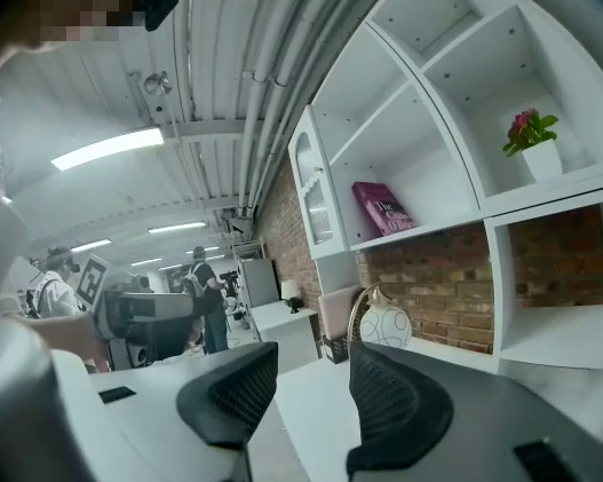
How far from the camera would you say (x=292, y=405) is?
0.47 meters

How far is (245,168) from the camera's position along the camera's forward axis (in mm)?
1975

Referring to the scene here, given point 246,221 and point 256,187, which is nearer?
point 256,187

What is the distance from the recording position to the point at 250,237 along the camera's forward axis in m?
4.14

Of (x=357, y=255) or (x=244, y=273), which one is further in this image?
(x=244, y=273)

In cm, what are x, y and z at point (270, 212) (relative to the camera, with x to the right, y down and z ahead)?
(-48.7, -45.2, 272.3)

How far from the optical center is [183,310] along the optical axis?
0.17 meters

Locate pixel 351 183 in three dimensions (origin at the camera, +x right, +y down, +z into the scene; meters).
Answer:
(0.189, -0.221, 0.633)

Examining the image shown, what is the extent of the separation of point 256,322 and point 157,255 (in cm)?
372.0

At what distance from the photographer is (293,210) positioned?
5.978 ft

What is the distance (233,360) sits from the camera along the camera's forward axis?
67mm

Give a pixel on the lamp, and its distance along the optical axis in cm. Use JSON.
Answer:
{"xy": [386, 323], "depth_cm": 34.1}

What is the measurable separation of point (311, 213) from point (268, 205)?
210.9 cm

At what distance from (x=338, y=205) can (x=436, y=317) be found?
24.03 inches

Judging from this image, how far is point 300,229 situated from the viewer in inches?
67.65

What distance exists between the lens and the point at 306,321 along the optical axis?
1598 millimetres

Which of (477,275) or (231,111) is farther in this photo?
(231,111)

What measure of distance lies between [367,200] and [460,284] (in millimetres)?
456
